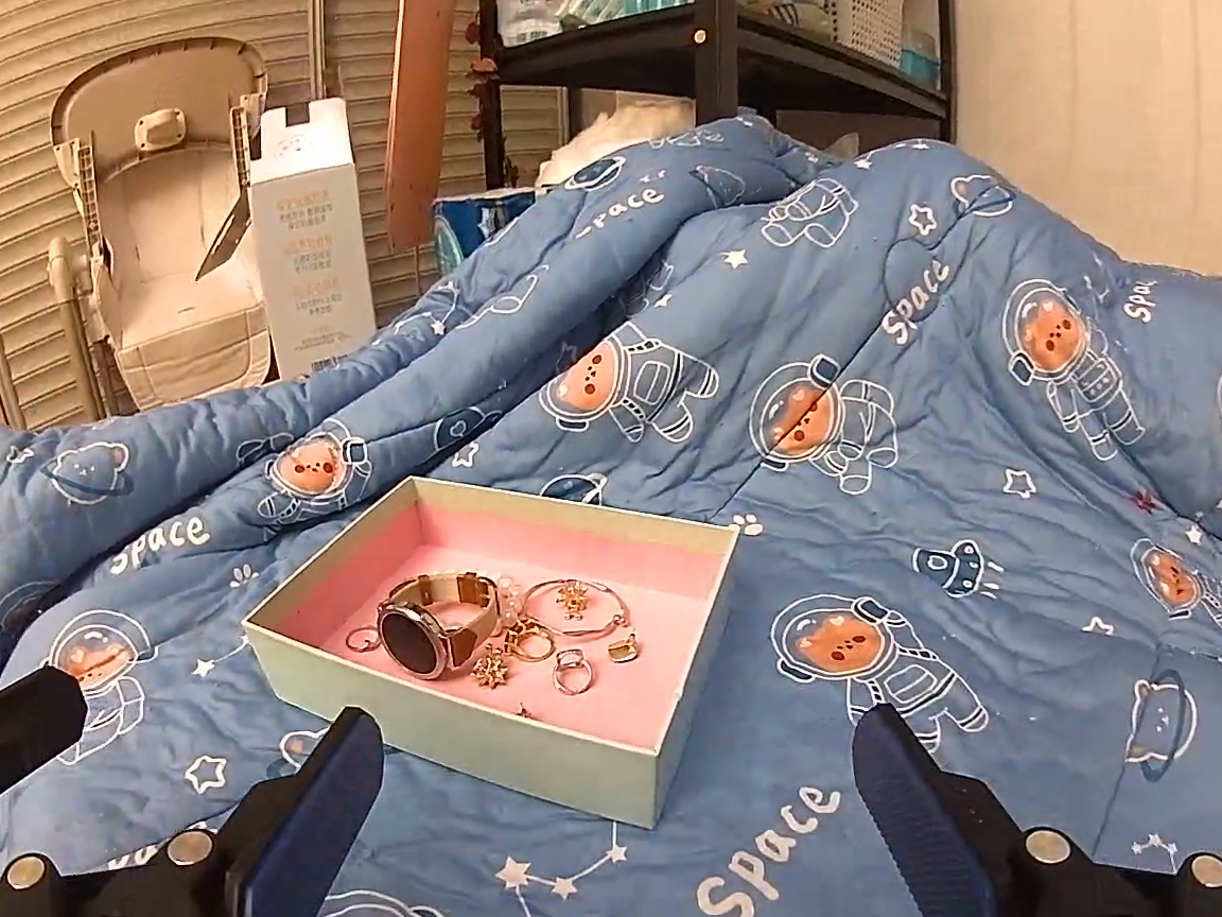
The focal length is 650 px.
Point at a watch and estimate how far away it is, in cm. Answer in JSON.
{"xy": [424, 647], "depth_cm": 29.2}
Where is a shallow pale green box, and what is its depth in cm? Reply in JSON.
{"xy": [565, 766], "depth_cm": 22.7}
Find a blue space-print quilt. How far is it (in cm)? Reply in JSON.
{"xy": [1126, 528], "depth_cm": 35.8}
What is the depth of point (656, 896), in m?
0.208
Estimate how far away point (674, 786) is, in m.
0.251
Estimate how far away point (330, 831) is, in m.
0.083
